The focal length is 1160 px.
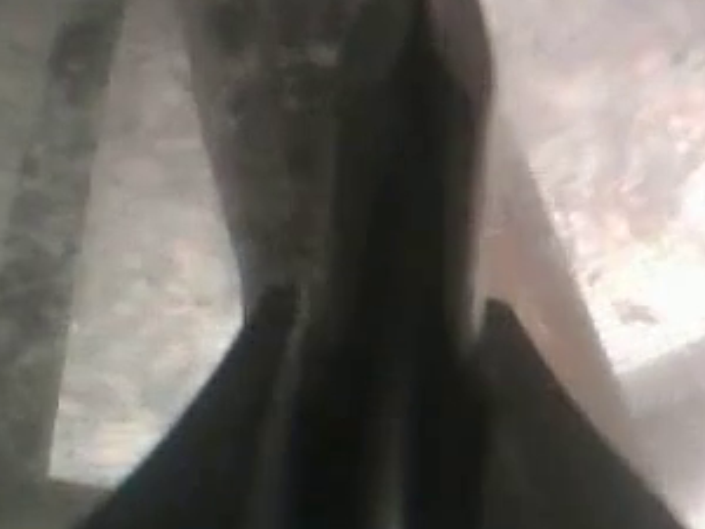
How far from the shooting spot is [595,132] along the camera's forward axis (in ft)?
0.430

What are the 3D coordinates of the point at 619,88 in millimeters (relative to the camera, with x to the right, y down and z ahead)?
(30, -20, 128)

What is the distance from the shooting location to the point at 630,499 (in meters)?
0.086

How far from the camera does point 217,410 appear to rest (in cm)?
10.0

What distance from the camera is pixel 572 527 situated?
0.271 ft

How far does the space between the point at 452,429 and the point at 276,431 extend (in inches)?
0.86

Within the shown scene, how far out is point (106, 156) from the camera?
4.87 inches

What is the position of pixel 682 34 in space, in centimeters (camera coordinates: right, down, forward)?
(3.6, -2.5, 12.5)

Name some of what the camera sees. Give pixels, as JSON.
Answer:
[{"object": "knife", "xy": [410, 99]}]

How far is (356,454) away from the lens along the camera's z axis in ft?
0.378

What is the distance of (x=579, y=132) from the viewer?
13.1 cm

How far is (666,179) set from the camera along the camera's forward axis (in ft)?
0.449
